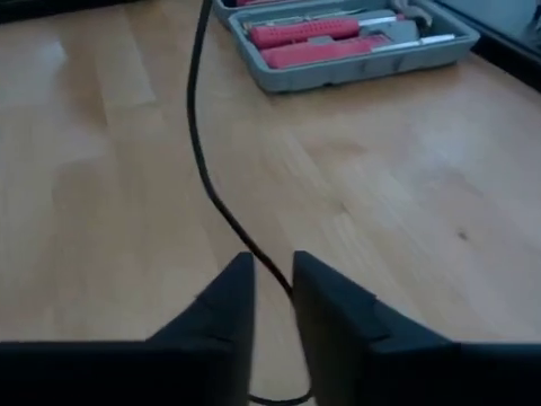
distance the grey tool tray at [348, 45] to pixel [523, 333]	24.4cm.
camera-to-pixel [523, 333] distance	18.4cm.
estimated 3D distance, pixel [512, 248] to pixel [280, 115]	17.7cm.
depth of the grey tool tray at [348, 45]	32.0cm.
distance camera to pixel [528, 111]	30.6cm.
